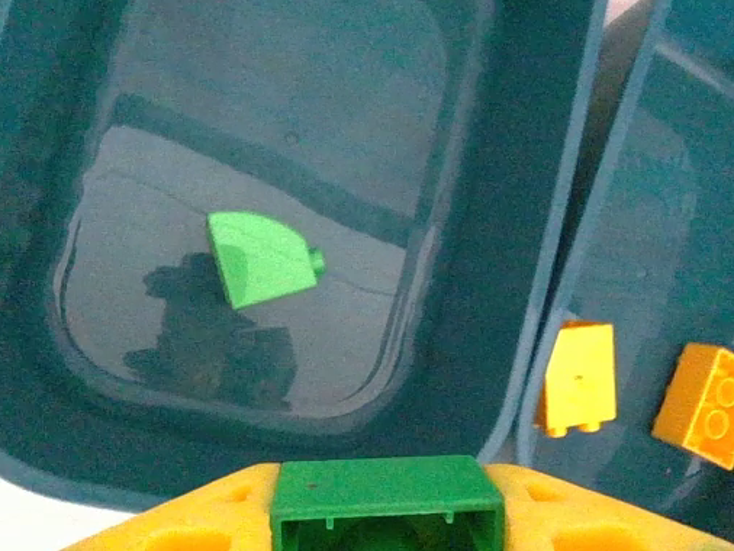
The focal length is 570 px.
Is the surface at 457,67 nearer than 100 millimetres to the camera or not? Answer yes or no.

No.

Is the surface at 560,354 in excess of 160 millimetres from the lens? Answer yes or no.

Yes.

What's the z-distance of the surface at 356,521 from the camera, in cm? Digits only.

8.6

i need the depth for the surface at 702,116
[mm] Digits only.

276

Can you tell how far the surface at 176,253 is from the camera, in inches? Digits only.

8.3

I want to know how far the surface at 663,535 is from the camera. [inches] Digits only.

2.7

